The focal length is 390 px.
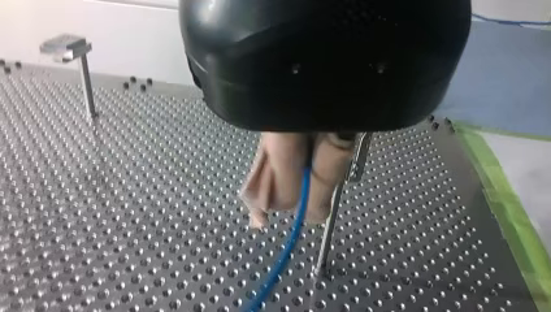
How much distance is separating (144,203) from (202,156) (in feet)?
0.383

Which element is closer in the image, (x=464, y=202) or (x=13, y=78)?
(x=464, y=202)

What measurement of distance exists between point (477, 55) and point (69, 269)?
3.043ft

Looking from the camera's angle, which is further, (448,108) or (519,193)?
(448,108)

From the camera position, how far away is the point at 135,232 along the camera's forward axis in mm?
392

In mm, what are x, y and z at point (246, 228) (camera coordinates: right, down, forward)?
(-36, 63, 416)

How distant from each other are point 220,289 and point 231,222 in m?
0.089

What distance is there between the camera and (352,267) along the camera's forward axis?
0.386 m

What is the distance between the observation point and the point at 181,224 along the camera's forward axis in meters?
0.408

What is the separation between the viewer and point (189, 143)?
54.6 centimetres

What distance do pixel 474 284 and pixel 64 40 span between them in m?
0.542

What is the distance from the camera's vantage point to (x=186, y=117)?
0.611m

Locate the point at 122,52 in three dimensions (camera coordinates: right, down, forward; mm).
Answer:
(-439, -323, 1107)

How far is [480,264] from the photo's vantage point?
0.401 m

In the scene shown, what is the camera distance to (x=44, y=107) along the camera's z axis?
596 mm

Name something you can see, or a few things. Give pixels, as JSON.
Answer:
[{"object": "blue cable", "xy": [286, 251]}, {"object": "post", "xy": [334, 221]}]

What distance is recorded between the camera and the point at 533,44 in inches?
38.29
